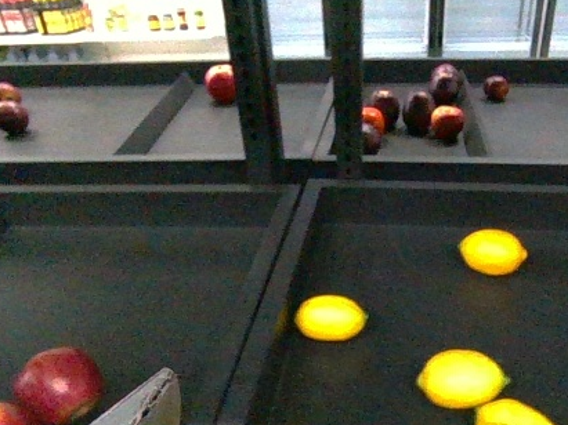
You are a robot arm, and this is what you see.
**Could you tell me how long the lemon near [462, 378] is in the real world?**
roughly 9.8 cm

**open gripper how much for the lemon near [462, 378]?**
roughly 6.4 cm

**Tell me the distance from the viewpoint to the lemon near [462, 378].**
roughly 58.7 cm

